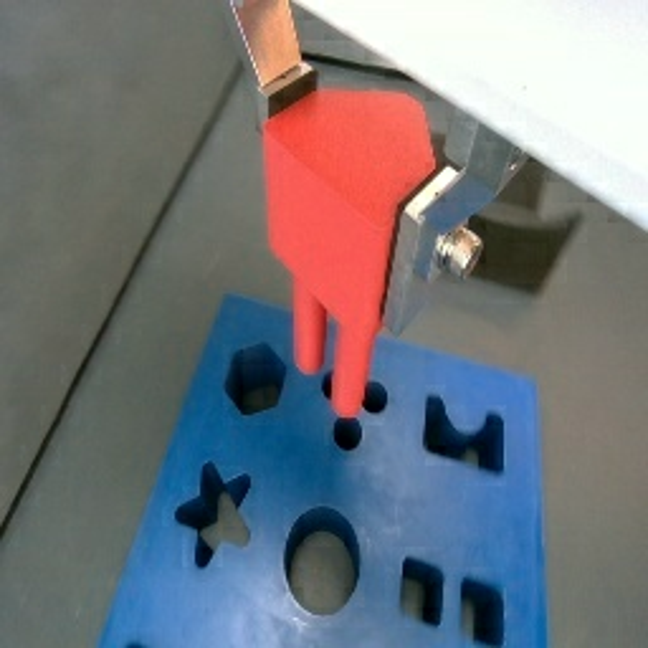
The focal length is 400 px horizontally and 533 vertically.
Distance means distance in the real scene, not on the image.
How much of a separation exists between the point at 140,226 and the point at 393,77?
1.126ft

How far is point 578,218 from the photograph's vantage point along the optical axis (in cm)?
30.7

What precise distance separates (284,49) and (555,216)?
1.240 ft

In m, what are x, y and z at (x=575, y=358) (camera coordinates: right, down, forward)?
(0.222, 0.020, 0.336)

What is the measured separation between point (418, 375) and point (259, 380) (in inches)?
4.81

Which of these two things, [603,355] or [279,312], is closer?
[279,312]

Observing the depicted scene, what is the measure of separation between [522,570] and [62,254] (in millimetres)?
374

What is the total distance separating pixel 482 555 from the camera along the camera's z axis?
0.737 feet

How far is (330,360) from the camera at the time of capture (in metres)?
0.278

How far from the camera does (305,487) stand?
0.791 ft

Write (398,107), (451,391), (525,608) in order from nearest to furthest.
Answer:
(398,107) < (525,608) < (451,391)

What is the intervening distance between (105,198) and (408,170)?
0.321 metres

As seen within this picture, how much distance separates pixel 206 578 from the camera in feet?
0.722

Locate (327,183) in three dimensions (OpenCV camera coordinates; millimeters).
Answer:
(4, -35, 128)

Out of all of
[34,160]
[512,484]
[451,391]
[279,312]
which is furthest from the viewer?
[34,160]

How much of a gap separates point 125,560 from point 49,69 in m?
0.309

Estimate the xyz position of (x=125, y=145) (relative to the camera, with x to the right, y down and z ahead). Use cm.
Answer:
(-18.4, -13.1, 37.8)

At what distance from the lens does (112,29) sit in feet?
1.254

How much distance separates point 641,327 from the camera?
1.146 ft

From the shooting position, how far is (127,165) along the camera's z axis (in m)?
0.378

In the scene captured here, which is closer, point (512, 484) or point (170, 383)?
point (512, 484)

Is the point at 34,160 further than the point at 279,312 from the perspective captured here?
Yes

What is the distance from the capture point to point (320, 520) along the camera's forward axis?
10.06 inches
